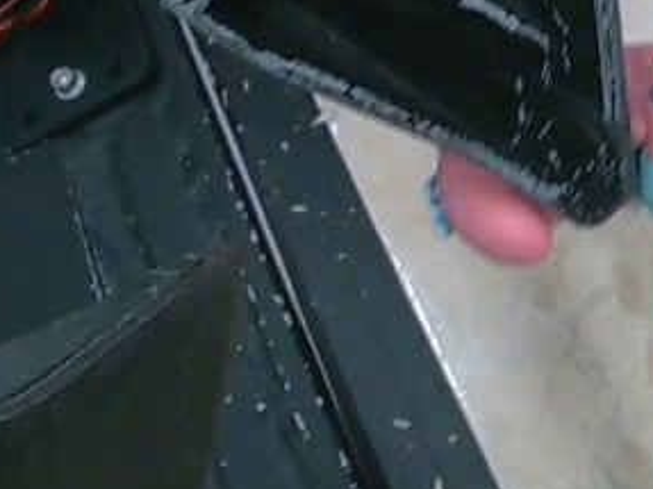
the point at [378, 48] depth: 13.4 cm
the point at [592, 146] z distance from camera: 13.9 cm
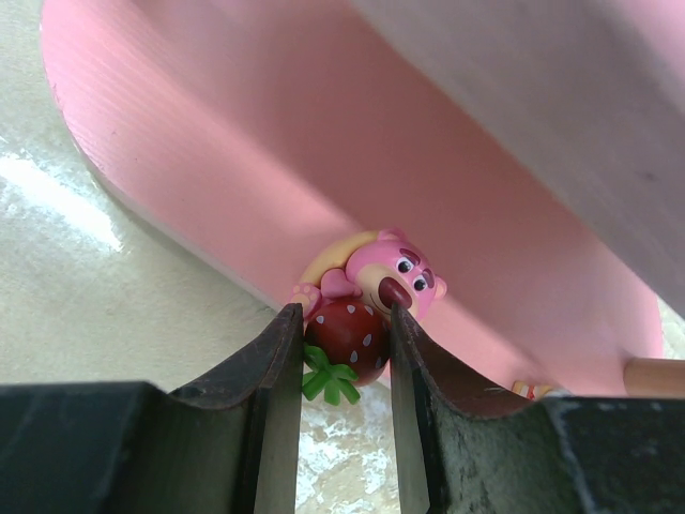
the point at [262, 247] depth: 18.3 cm
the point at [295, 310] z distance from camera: 13.4 cm
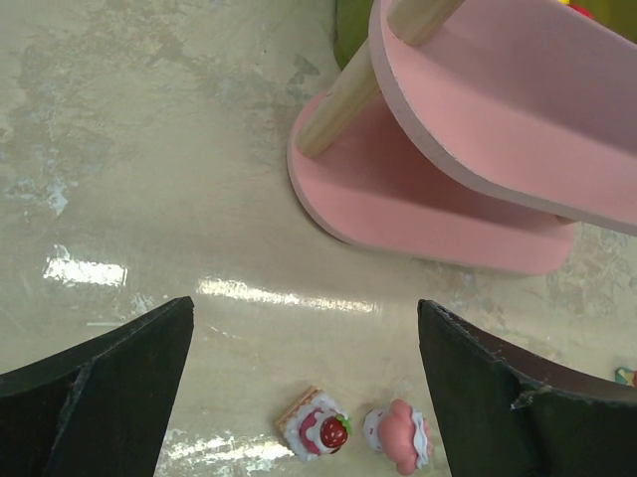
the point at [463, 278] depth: 45.3 cm
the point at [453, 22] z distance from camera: 24.5 cm
